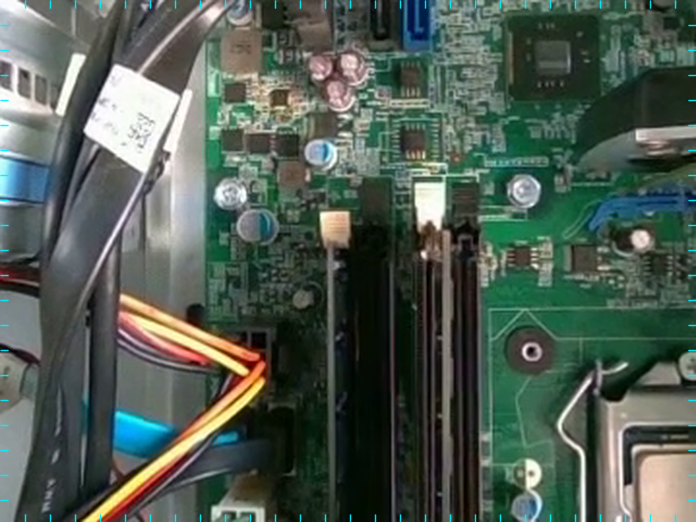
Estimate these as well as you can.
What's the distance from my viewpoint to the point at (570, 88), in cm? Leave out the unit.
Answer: 18.1
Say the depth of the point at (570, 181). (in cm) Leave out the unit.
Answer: 18.3
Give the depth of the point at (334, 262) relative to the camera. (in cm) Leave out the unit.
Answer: 16.5
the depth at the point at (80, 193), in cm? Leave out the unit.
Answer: 12.2
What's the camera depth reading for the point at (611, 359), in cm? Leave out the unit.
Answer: 18.4
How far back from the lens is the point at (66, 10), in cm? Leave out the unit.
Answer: 15.6
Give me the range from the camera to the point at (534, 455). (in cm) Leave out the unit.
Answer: 18.6
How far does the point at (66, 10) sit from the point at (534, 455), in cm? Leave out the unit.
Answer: 14.5
